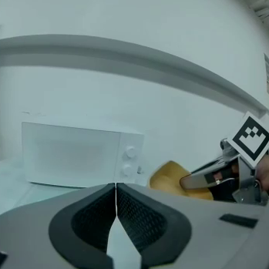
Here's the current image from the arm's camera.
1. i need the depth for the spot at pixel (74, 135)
I'd estimate 0.353 m.
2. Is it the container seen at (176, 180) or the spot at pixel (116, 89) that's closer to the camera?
The container seen at (176, 180), I think.
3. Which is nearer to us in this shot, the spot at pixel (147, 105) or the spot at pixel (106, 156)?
The spot at pixel (106, 156) is in front.
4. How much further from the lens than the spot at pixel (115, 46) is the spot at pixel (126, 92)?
Roughly 0.163 m farther from the camera.
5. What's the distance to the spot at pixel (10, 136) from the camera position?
The depth is 0.577 m.
